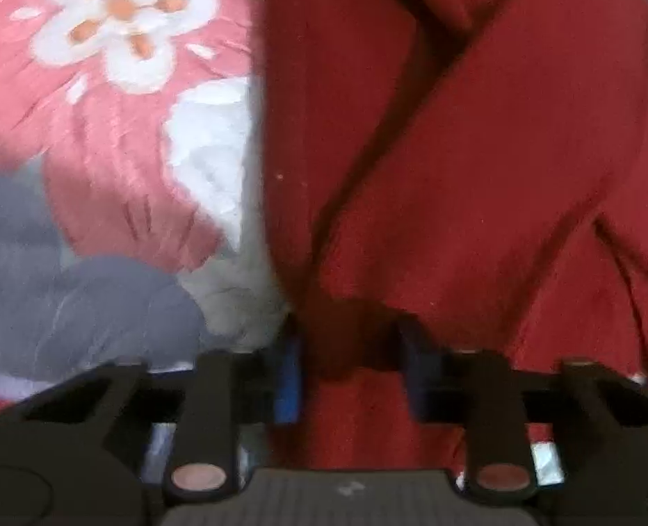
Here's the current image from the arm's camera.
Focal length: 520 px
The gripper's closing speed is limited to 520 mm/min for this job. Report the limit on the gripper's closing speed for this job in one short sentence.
The closing speed is limited to 520 mm/min.
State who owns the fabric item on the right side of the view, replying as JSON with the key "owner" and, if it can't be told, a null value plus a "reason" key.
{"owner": null, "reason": "The photo does not show who owns it."}
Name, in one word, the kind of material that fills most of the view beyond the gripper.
Fabric
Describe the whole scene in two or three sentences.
A black two-jawed gripper reaches in from the bottom of the view, over soft fabric. A plain red cloth with folds fills the right side, while the left side shows a patterned cloth in pink, white and grey with a large white flower with orange details.
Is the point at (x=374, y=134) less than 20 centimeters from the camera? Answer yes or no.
Yes.
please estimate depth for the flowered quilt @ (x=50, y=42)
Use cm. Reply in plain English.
The camera sees the flowered quilt @ (x=50, y=42) at a depth of 12.3 centimeters.
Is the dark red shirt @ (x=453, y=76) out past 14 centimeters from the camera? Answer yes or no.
Yes.
